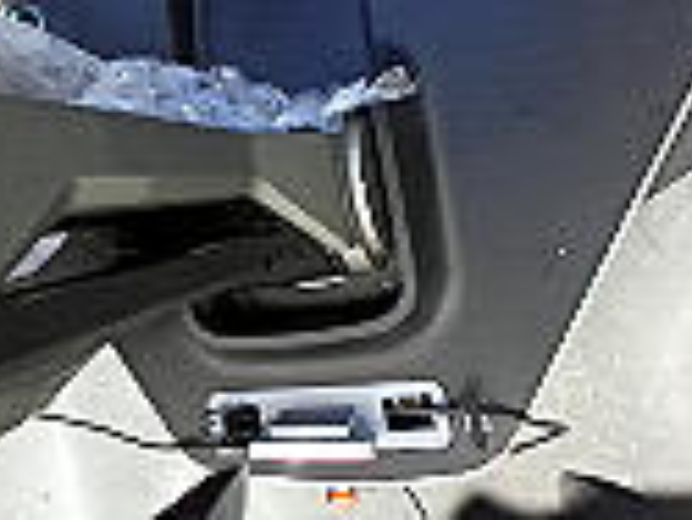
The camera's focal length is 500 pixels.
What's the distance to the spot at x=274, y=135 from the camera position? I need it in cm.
The spot at x=274, y=135 sits about 26.6 cm away.
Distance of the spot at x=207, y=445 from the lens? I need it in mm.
Its depth is about 451 mm.
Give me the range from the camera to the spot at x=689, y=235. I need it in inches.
Somewhere near 23.8 in.
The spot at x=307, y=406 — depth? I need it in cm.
Looks like 41.9 cm.
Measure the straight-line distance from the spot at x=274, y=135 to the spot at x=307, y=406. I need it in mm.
Around 244 mm.
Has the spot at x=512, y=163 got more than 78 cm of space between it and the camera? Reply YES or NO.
NO
